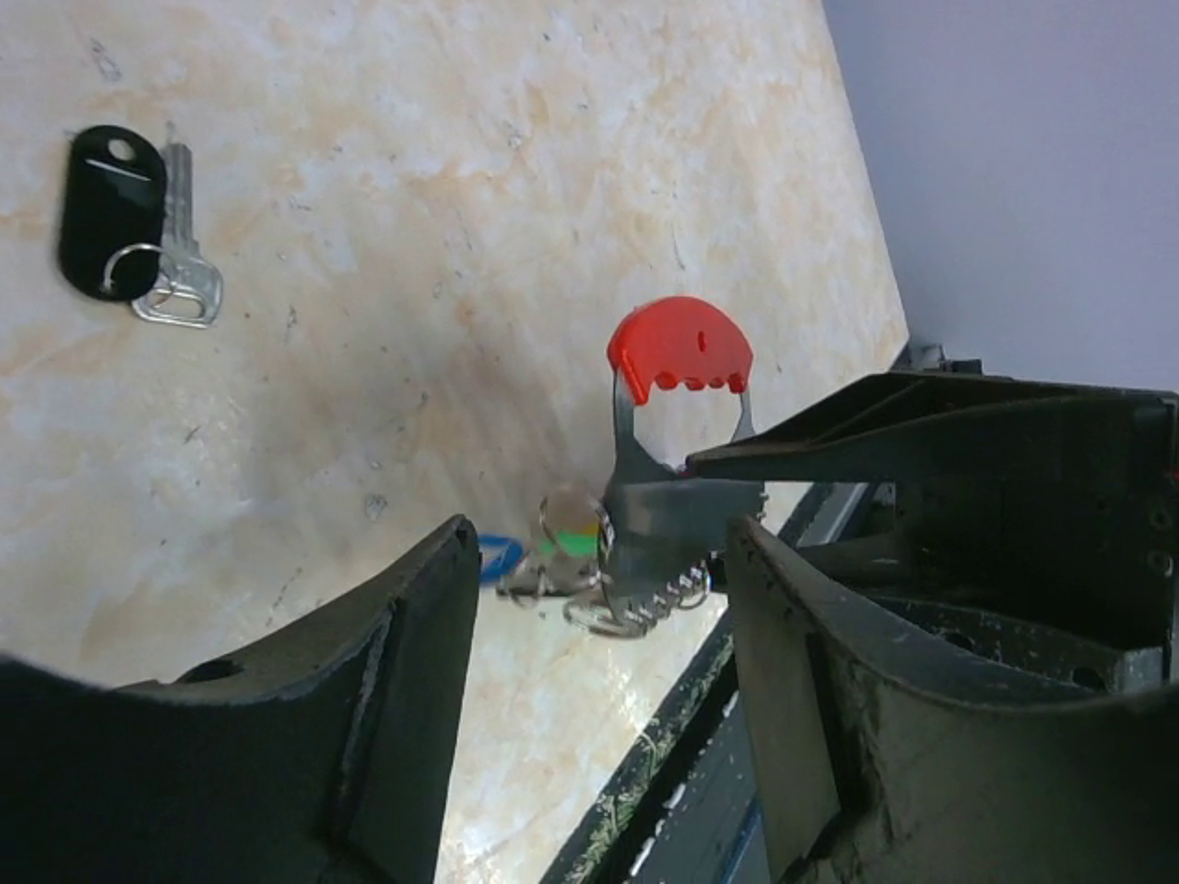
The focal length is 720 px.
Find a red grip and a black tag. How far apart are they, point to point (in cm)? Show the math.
Red grip: at (677, 341), depth: about 20.6 cm
Black tag: at (116, 175), depth: about 18.9 cm
Offset across the image: about 15.6 cm
Depth offset = 20.6 - 18.9 = 1.7 cm
Distance = sqrt(offset across the image^2 + depth offset^2) = sqrt(15.6^2 + 1.7^2) = 15.7 cm
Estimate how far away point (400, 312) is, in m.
0.26
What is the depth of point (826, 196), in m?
0.57
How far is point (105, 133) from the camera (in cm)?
18.9
